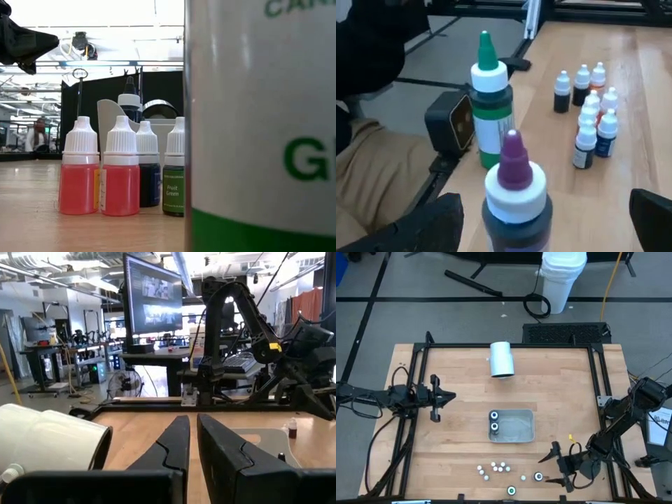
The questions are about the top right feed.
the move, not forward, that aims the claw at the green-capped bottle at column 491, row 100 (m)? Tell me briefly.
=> The offset is 0.034 metres left and 0.020 metres up.
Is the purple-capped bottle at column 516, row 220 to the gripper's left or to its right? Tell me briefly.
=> That's left.
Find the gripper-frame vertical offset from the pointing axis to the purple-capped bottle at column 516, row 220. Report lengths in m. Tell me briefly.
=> 0.014 metres down in the wrist view.
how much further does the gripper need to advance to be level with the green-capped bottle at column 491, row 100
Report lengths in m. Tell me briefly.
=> Still 0.114 metres.
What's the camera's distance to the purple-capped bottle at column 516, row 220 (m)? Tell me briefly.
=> Estimated at 0.121 metres.
